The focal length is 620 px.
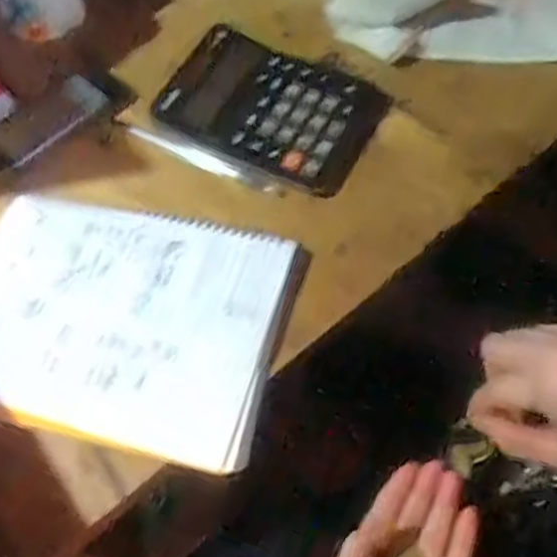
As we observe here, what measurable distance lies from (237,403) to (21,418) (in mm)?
127

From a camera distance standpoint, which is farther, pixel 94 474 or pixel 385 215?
pixel 385 215

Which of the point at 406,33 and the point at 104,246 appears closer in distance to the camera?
the point at 104,246

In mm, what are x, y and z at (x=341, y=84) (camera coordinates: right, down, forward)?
(45, -140, 447)

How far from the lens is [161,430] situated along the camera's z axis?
35.1 cm

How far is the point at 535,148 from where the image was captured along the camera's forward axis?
41.9 centimetres

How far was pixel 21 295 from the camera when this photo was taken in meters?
0.39

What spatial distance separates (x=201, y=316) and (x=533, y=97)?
30.1cm

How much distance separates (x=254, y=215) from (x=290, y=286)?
0.07 m

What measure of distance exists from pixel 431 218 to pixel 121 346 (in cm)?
21.4

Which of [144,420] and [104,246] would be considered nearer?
[144,420]

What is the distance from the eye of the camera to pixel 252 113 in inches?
17.59

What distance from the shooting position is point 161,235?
0.41 meters

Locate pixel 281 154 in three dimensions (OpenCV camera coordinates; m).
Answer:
(0.002, -0.086, 0.432)

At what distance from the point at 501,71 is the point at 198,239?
0.27 m

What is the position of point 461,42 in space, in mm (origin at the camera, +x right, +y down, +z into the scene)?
(145, -187, 493)

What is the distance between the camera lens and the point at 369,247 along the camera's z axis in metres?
0.41

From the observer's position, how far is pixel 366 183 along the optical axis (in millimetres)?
421

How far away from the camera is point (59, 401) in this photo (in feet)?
1.19

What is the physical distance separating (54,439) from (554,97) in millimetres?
419

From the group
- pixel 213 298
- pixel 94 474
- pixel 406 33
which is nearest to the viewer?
pixel 94 474

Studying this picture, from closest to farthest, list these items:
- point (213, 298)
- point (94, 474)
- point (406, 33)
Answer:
1. point (94, 474)
2. point (213, 298)
3. point (406, 33)

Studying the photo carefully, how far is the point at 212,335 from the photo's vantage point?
1.232 feet
